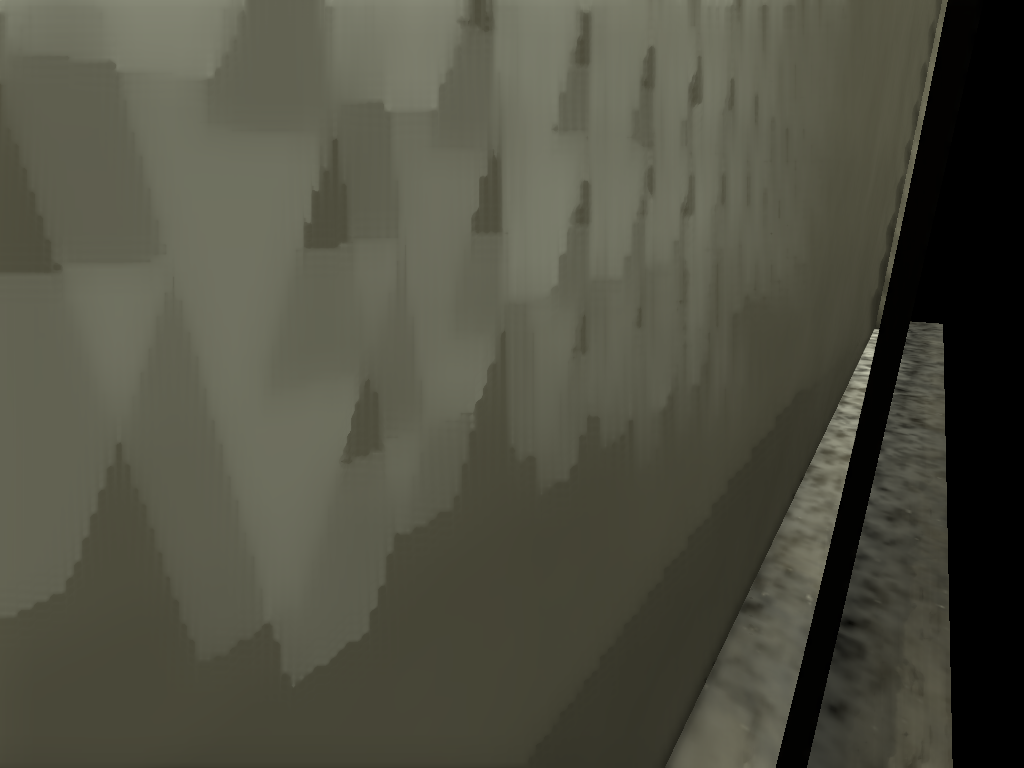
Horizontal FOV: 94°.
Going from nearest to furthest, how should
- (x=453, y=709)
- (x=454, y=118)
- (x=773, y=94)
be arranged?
(x=454, y=118), (x=453, y=709), (x=773, y=94)

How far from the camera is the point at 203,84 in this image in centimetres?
8.3

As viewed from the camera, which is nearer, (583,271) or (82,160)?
(82,160)

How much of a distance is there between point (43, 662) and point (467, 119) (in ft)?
0.469

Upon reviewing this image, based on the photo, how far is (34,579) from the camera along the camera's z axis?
0.077 meters

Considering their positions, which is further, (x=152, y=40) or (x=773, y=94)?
(x=773, y=94)

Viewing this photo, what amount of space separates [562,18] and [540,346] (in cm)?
10.4

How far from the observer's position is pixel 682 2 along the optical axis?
0.209 metres

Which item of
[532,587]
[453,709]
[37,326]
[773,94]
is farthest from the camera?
[773,94]

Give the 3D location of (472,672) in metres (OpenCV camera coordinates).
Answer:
(-0.014, 0.106, 0.176)

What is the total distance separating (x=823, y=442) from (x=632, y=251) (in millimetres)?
1014

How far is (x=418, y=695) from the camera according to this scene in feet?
0.509

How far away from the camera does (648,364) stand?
0.250 meters

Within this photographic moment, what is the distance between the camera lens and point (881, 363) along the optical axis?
2.4cm

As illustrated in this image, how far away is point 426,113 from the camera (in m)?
0.118

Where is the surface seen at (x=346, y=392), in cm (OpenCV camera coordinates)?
(-4.0, 0.2, 11.5)

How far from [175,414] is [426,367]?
0.060 metres

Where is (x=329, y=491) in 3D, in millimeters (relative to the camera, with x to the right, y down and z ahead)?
(-44, 26, 116)

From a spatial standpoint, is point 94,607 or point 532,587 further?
point 532,587

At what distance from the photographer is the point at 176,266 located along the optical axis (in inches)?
3.32

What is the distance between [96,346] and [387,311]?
2.24 inches

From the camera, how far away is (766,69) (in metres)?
0.312

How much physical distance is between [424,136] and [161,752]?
5.75 inches
